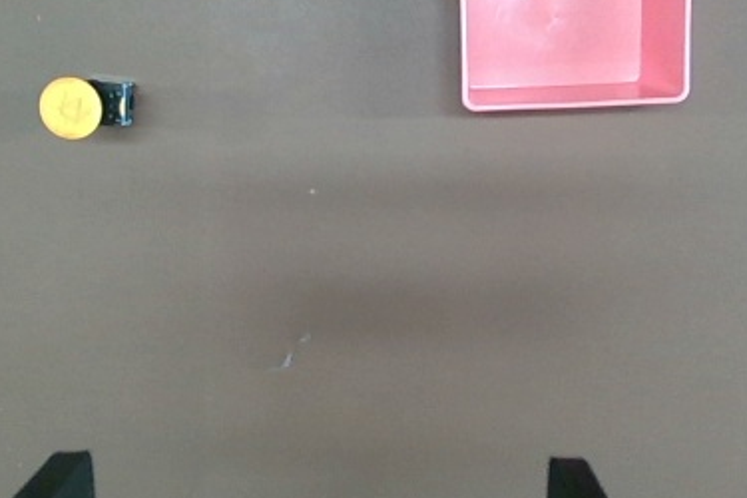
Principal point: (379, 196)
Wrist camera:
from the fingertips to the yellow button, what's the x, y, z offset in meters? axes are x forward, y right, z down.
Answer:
(0.316, -0.182, -0.115)
